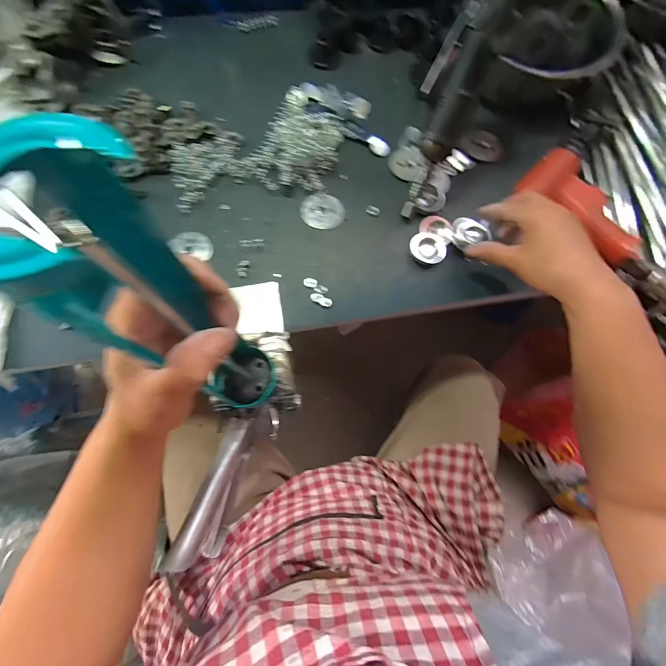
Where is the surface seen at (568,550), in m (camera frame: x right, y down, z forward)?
(0.433, 0.400, 0.623)

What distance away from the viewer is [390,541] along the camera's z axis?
14.18 inches

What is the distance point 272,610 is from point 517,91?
0.61 metres

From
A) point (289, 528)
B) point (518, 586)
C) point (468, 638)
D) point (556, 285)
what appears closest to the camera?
point (468, 638)

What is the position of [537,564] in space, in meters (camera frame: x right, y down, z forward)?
(0.367, 0.415, 0.608)

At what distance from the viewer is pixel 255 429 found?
360 mm

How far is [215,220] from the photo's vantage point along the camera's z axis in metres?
0.40

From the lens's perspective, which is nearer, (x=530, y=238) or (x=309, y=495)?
(x=530, y=238)

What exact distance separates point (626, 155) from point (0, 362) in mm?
763

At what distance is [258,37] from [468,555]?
752 millimetres

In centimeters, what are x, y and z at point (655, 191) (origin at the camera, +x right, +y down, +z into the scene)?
(39.2, -17.2, 41.2)

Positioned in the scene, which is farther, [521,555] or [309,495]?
[521,555]

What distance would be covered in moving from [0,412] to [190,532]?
695 millimetres

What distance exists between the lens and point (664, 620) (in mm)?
202

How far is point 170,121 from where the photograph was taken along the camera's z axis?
0.41 metres

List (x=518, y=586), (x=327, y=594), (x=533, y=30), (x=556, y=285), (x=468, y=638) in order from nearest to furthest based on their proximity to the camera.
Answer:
1. (x=468, y=638)
2. (x=327, y=594)
3. (x=556, y=285)
4. (x=533, y=30)
5. (x=518, y=586)

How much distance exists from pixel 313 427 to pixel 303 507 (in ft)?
1.46

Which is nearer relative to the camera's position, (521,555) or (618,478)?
(618,478)

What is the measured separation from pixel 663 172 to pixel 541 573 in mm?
643

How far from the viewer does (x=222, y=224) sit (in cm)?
39.9

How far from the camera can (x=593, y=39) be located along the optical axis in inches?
16.19

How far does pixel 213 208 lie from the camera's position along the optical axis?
0.40 meters

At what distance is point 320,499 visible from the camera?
1.394 feet
